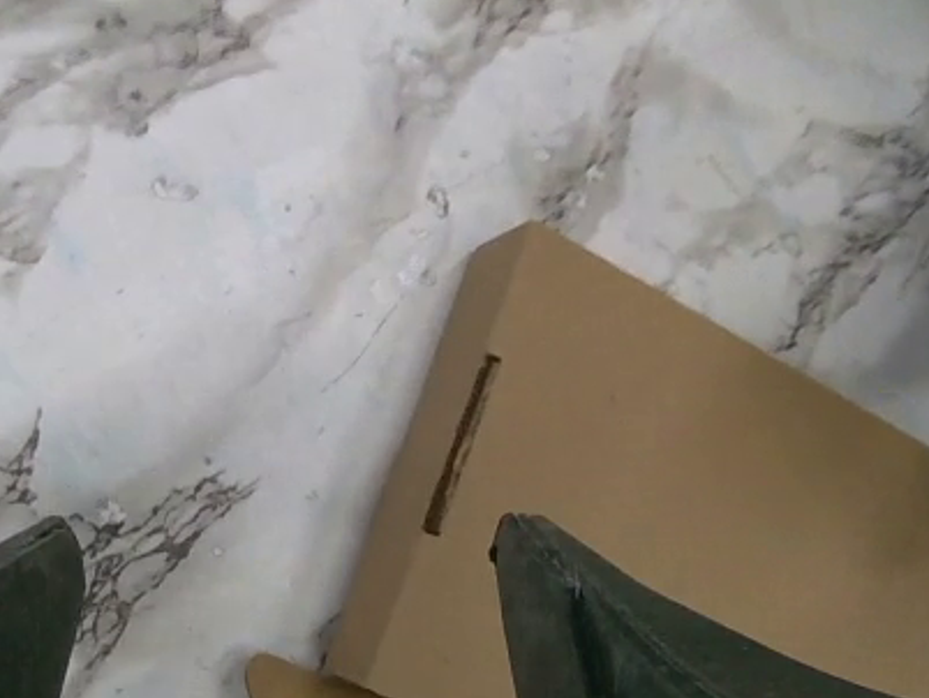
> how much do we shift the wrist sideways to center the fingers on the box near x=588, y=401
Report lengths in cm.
7.6 cm right.
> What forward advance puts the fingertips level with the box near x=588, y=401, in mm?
78 mm.
